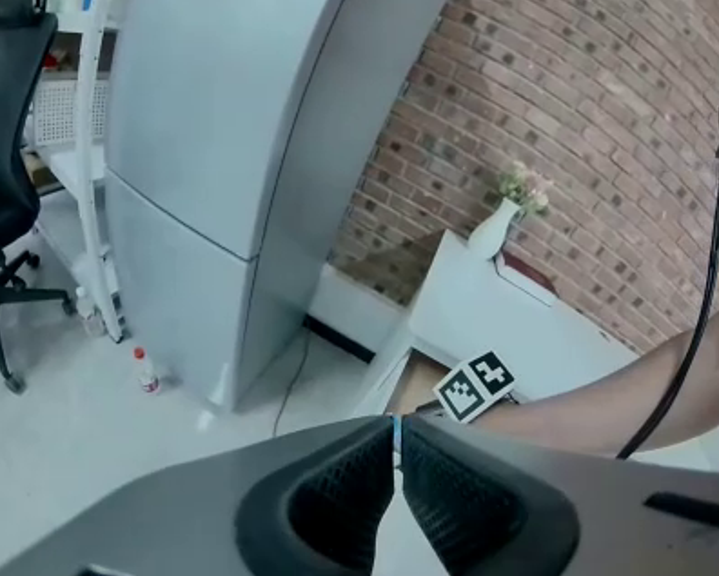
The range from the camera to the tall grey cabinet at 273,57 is 33.5 centimeters.
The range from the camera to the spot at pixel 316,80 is 39.5 centimeters.
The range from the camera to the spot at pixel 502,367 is 33.5 centimeters.
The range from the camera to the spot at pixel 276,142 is 41.5 centimeters.
